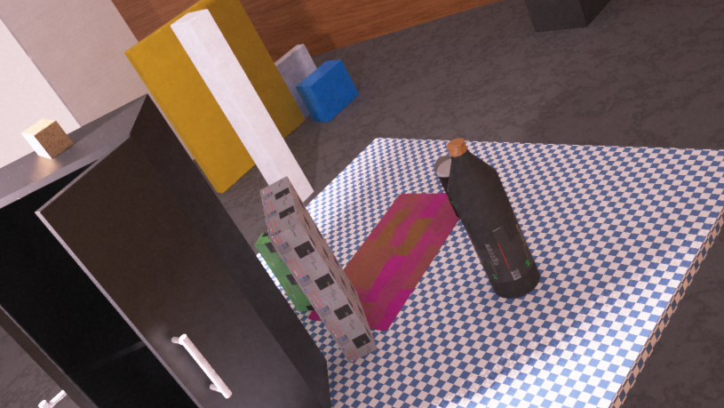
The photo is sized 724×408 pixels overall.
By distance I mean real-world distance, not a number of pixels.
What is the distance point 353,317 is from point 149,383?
0.408m

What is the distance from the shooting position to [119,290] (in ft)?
2.939

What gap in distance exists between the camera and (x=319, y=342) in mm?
1392

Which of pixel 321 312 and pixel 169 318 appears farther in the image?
pixel 321 312

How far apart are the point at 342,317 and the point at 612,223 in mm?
525

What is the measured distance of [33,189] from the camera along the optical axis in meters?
0.939

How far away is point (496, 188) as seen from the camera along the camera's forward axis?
1147 millimetres

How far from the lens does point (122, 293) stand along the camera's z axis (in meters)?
0.899

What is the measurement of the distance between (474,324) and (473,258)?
184 millimetres

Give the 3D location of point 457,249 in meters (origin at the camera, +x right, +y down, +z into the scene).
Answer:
(0.195, 0.093, 1.438)

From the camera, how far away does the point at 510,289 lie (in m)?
1.241

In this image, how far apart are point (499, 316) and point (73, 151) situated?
74.4 cm

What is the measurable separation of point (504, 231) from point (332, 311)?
330 millimetres

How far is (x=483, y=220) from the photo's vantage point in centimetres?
116.1

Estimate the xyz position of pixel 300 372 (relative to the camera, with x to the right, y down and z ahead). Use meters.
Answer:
(-0.101, 0.277, 1.157)

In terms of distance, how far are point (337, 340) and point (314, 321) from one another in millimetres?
191

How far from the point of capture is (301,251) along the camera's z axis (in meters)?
1.176

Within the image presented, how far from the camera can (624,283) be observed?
116.8 centimetres

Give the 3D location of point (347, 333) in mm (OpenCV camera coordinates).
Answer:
(-26, 235, 1271)
